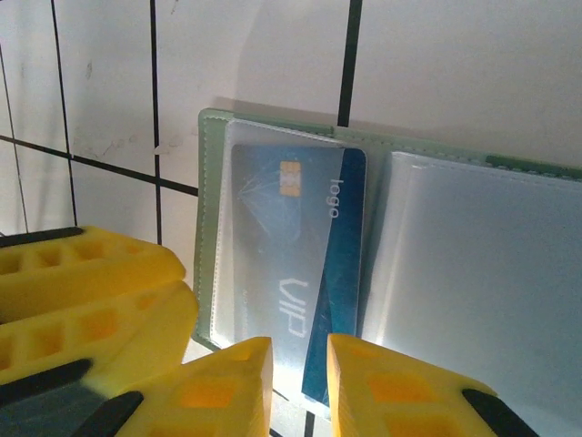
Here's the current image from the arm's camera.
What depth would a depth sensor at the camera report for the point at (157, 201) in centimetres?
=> 17.9 centimeters
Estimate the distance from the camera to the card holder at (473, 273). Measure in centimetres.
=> 8.6 centimeters
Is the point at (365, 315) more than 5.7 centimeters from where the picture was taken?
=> yes
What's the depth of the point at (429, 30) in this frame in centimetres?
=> 9.1 centimeters
